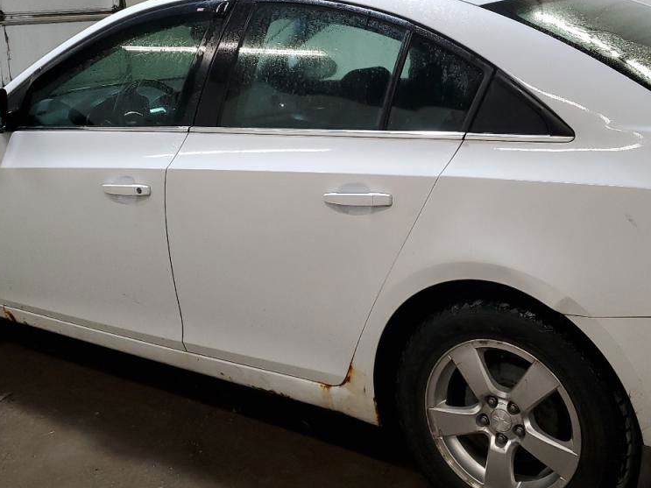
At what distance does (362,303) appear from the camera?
221 cm

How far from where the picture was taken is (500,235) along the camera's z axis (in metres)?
1.92

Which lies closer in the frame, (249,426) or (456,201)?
(456,201)

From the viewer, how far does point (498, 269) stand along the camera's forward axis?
1928 mm

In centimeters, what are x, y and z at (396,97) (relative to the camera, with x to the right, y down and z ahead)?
(19, -39, 217)

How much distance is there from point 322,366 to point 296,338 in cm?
11

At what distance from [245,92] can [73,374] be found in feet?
4.85

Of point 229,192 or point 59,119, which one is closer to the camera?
point 229,192

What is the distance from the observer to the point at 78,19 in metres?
7.82

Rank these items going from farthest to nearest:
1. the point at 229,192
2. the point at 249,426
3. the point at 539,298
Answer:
1. the point at 249,426
2. the point at 229,192
3. the point at 539,298

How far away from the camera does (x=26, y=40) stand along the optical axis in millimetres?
7518

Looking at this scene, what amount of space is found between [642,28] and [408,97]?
764 millimetres

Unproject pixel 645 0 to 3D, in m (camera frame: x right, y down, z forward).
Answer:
(1.84, -1.40, 4.59)

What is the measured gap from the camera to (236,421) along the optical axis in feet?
9.52

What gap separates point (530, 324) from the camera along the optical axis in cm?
194

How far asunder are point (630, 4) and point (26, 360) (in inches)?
105

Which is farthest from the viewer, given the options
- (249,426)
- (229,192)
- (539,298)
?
(249,426)

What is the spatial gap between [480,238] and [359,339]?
0.49 m

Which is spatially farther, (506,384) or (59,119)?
(59,119)

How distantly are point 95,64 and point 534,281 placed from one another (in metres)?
1.76

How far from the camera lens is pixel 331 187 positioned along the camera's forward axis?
7.15ft

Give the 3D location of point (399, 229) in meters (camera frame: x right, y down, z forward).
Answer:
(0.19, -0.04, 2.09)

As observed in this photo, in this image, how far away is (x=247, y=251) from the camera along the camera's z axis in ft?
7.85
